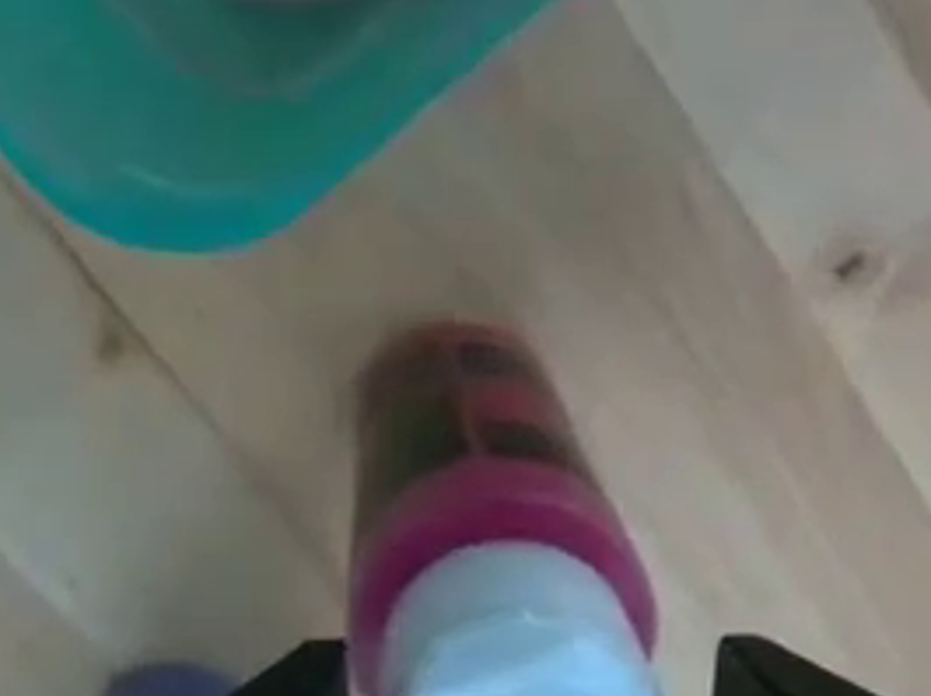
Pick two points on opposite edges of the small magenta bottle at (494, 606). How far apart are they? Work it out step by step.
Physical span ≈ 3.1 cm
Endpoints: (352, 632), (645, 580)
Apparent span = √((645 − 352)² + (632 − 580)²) = 298 px
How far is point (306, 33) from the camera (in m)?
0.159
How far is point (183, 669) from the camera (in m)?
0.206
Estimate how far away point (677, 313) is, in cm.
18.7
